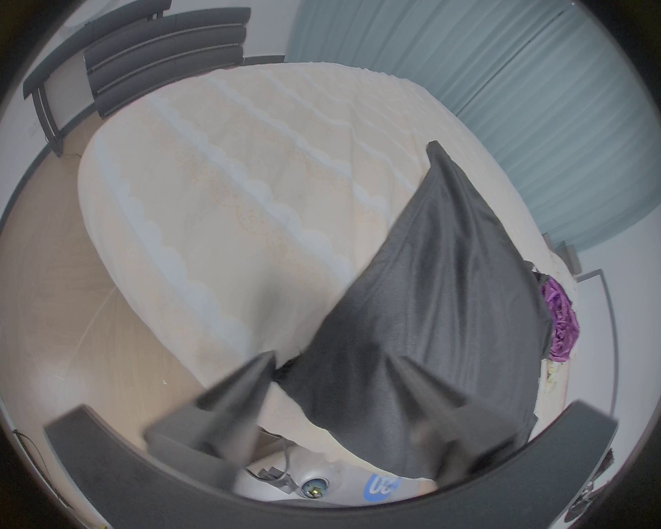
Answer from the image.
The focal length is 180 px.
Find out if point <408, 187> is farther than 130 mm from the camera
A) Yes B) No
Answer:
A
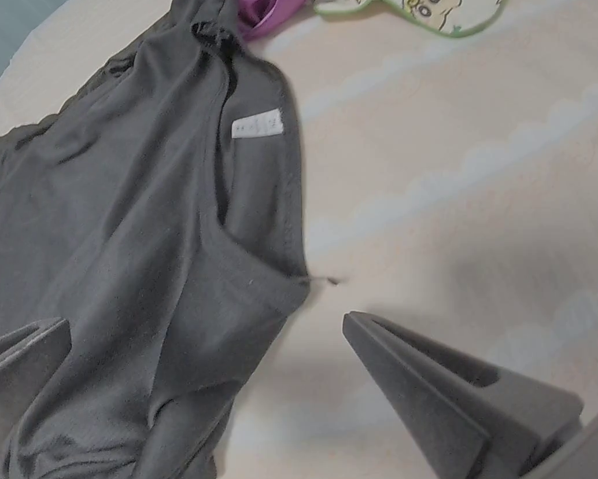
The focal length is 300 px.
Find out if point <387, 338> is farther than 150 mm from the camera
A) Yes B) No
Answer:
B
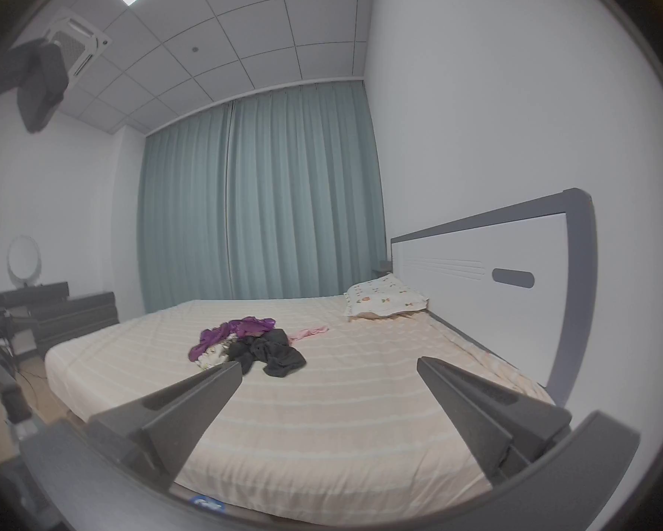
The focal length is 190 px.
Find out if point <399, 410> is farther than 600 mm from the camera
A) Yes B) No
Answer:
B
